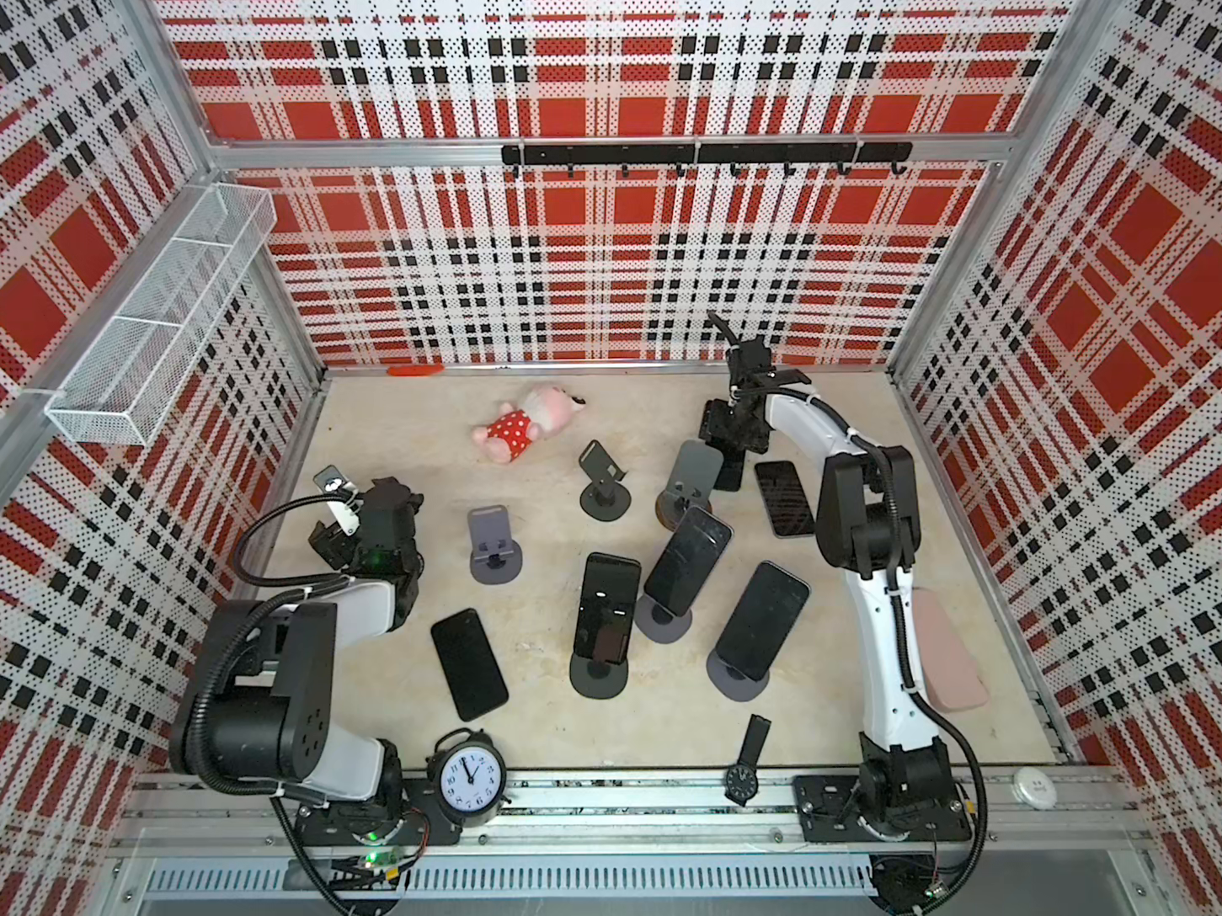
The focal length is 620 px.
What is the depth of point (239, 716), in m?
0.44
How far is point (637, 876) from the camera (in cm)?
71.1
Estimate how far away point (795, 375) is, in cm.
85.2
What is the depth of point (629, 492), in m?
1.05
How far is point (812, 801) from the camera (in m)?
0.75
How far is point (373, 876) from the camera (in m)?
0.71
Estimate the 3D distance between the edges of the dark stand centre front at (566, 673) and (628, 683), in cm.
8.6
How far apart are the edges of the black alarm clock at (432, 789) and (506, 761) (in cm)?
9.0
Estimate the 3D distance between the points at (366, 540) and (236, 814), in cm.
39.1
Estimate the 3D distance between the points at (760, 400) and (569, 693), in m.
0.48
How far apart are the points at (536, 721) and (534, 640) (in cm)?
10.8
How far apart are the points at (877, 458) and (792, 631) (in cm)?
24.6
